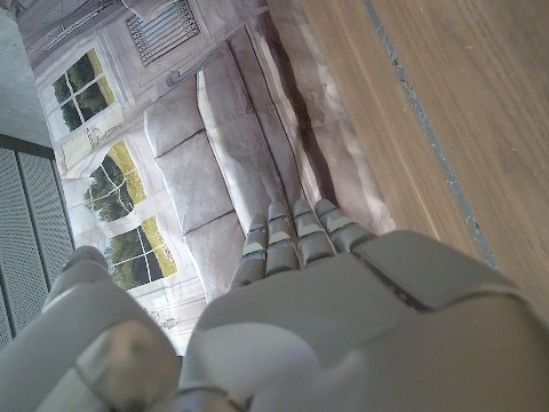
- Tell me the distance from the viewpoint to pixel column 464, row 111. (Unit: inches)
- The depth of pixel column 464, row 111 is 10.0 in.
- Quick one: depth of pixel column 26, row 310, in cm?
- Pixel column 26, row 310 is at a depth of 109.3 cm.
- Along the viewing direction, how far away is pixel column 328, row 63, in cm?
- The camera is separated from pixel column 328, row 63 by 59.3 cm.
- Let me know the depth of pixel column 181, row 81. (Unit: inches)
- In this image, the depth of pixel column 181, row 81 is roughly 25.7 in.
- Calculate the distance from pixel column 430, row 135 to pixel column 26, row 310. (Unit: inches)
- From pixel column 430, row 135 to pixel column 26, row 310 it is 64.7 in.
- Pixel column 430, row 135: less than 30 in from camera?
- Yes.
